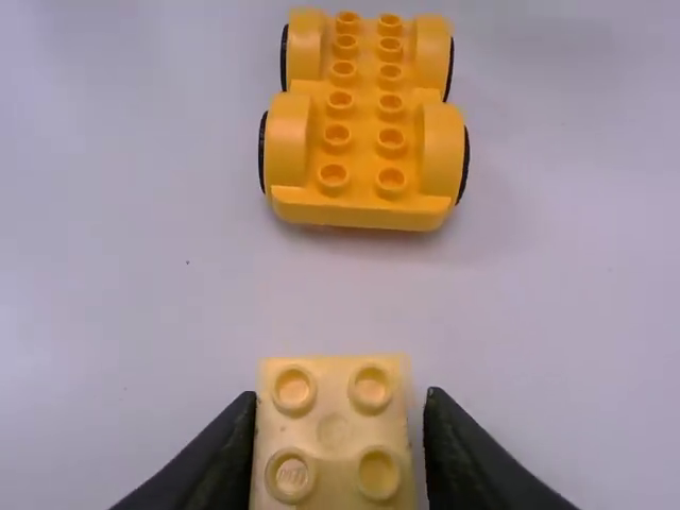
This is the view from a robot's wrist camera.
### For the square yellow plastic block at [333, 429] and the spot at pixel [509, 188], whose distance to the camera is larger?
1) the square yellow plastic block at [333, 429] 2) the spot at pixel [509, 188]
2

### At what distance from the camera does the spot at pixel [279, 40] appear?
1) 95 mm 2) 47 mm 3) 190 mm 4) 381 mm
3

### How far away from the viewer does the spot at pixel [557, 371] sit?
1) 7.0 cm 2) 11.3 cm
2

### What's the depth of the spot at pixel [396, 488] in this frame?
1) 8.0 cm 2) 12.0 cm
1

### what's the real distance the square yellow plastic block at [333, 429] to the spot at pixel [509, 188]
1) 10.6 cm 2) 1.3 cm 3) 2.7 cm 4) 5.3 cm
1

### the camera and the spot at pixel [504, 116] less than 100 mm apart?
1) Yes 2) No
2

